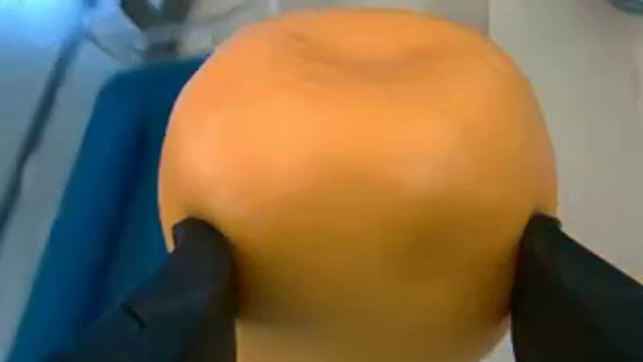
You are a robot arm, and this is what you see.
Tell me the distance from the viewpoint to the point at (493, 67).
~10 centimetres
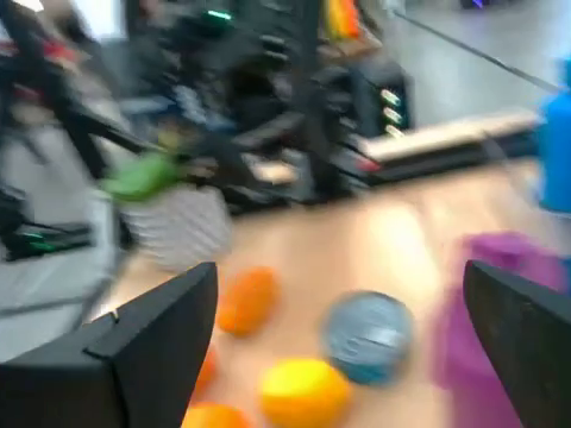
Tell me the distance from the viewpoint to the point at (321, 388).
~31 centimetres
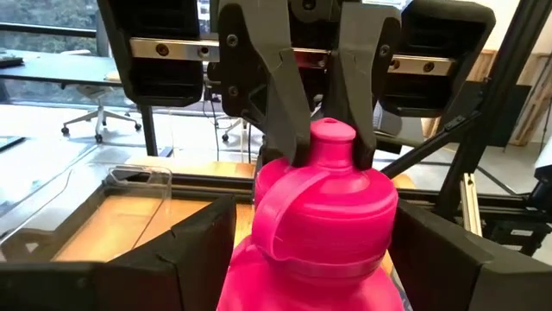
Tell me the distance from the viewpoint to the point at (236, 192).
~61 centimetres
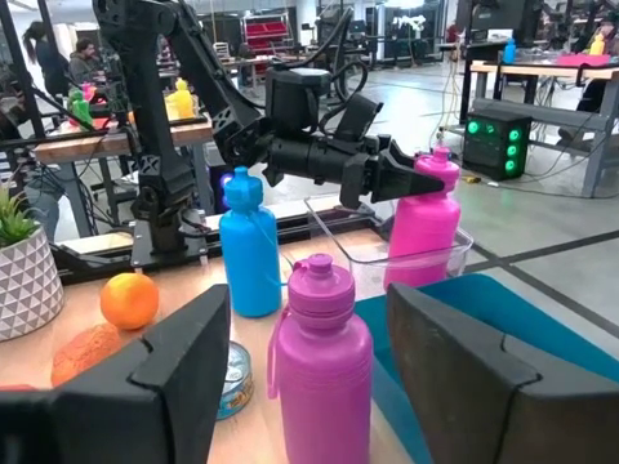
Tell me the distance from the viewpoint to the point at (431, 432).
~9 centimetres
